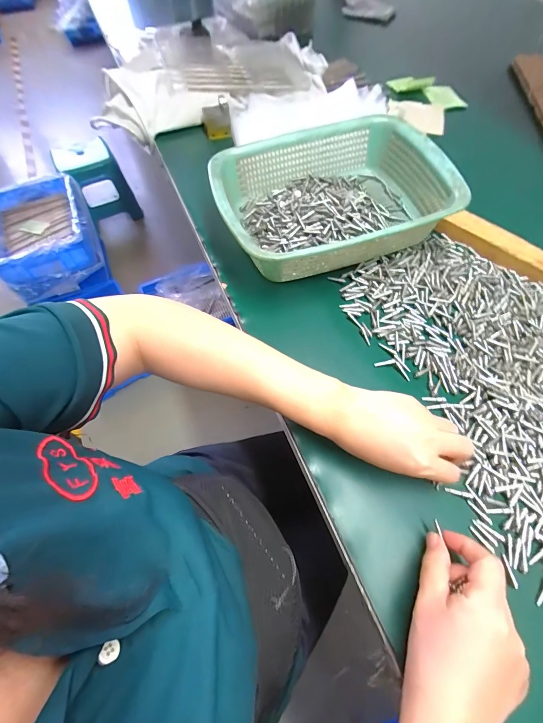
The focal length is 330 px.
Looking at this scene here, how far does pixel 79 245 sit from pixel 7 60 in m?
1.680

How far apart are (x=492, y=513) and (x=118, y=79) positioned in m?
0.834

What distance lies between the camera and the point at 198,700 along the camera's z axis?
0.166 meters

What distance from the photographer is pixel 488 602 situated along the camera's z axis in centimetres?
22.1

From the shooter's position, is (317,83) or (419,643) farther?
(317,83)

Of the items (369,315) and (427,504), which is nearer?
(427,504)

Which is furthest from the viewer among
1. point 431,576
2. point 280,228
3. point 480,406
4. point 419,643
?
point 280,228

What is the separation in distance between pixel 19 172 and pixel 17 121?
0.780 ft

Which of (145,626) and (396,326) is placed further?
(396,326)

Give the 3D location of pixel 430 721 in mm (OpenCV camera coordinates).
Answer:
(99, 223, 203)

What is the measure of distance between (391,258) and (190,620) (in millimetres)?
447

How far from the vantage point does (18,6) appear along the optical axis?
1.755 metres

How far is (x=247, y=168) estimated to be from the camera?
0.470 meters

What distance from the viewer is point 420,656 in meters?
0.224

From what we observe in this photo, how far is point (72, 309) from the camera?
0.254m

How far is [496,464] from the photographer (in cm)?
32.0

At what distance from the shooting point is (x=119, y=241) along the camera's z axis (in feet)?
4.842

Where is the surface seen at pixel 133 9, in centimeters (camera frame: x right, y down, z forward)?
(-44.0, -112.1, 104.5)

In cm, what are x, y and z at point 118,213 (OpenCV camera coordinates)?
(-67.7, -65.6, 145.6)

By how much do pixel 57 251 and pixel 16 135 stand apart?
1.324m

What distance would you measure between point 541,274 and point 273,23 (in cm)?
82.7

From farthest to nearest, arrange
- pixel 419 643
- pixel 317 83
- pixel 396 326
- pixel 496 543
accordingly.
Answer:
1. pixel 317 83
2. pixel 396 326
3. pixel 496 543
4. pixel 419 643

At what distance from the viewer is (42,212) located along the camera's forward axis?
1.175m
